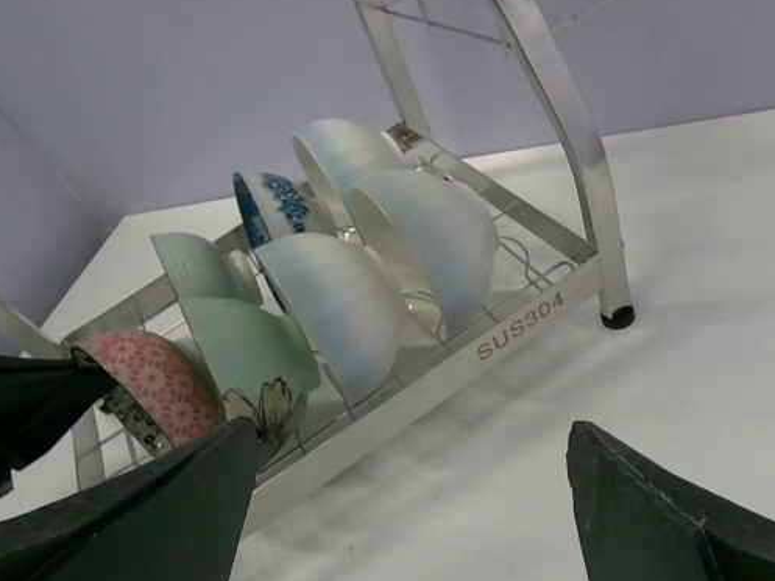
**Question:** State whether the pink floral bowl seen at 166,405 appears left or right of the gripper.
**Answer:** left

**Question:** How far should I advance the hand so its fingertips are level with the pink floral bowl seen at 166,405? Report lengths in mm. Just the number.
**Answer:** 124

